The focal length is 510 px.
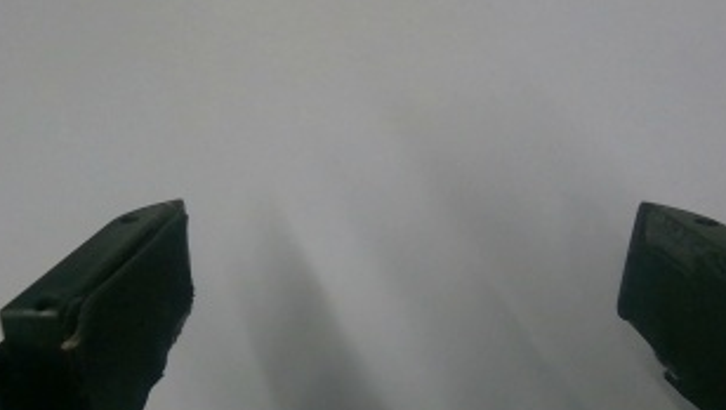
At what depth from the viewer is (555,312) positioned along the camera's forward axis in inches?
5.09

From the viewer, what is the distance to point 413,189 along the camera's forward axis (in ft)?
0.50

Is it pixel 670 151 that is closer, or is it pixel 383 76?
pixel 670 151

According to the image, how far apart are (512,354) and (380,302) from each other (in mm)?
35

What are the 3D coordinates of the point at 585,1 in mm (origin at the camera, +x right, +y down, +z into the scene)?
(79, -73, 182)

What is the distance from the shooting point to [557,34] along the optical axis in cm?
17.6

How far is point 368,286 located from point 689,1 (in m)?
0.15

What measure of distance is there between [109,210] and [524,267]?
12.6 centimetres

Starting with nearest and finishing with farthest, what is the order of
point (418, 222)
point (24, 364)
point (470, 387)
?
1. point (24, 364)
2. point (470, 387)
3. point (418, 222)

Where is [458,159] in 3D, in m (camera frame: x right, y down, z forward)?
(0.029, -0.014, 0.155)

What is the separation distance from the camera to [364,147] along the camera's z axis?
0.528 ft

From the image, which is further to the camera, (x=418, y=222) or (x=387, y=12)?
(x=387, y=12)

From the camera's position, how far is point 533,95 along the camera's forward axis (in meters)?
0.16

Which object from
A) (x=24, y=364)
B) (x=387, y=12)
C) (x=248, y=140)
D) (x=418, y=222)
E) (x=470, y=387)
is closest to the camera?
(x=24, y=364)

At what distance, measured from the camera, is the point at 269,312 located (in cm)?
13.8

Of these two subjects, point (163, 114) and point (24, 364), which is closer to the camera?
point (24, 364)

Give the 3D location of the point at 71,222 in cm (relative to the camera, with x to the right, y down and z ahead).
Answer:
(-9.2, 0.6, 16.0)

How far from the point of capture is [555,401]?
0.391 feet

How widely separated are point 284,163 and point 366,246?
1.55 inches

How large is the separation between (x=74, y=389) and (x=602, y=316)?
0.12 metres

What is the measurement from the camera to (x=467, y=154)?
0.15 metres

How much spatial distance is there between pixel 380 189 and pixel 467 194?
2.5cm

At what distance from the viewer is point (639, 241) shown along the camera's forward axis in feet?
0.29
